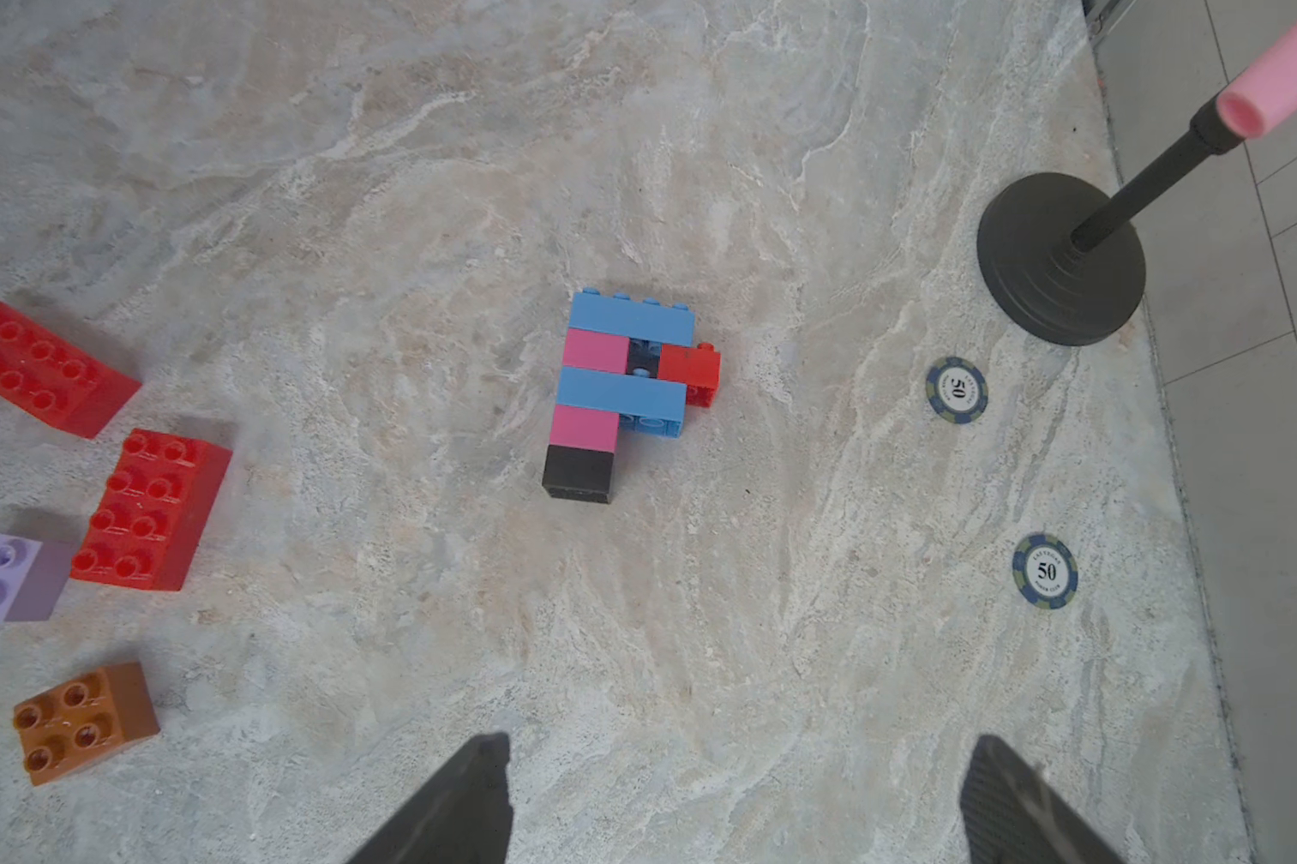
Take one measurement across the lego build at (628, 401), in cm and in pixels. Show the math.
Real span ≈ 6.4 cm
Opposite edges: (557, 390), (684, 411)
Span in pixels = √((684 − 557)² + (411 − 390)²) = 129 px
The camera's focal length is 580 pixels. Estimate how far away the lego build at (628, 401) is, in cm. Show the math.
Distance from the camera = focal length × real span ÷ span in pixels = 580 × 6.4 ÷ 129 = 28.8 cm
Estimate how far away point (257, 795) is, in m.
0.25
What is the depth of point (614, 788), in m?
0.28
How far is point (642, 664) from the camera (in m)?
0.29
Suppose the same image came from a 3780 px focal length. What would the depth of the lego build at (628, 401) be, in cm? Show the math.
Distance from the camera = focal length × real span ÷ span in pixels = 3780 × 6.4 ÷ 129 = 187.5 cm
